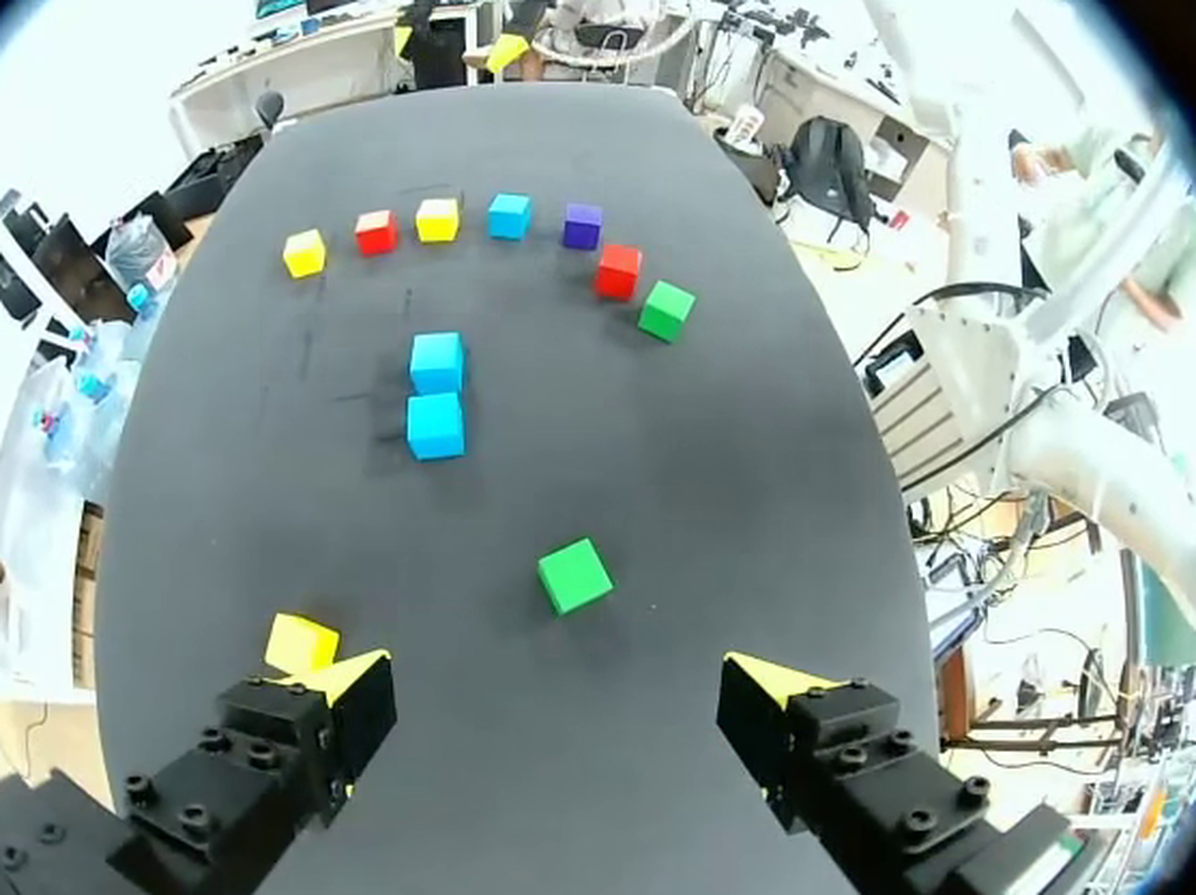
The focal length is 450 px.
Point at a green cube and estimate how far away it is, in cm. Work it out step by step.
Location: (574, 576)
Edge pixels: (545, 590), (599, 563)
Apparent size = sqrt((599 - 545)^2 + (590 - 563)^2) = 60 px
Actual size ≈ 3.1 cm
Depth = focal length * actual size / apparent size = 450 * 3.1 / 60 = 23.2 cm
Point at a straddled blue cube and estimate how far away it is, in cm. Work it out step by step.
Location: (432, 415)
Edge pixels: (432, 396), (437, 458)
Apparent size = sqrt((437 - 432)^2 + (458 - 396)^2) = 62 px
Actual size ≈ 3.8 cm
Depth = focal length * actual size / apparent size = 450 * 3.8 / 62 = 27.6 cm
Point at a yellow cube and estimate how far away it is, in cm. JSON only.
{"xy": [303, 254], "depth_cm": 31.4}
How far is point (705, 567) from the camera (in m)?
0.266
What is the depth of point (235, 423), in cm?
28.3
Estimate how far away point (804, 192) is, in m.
1.269
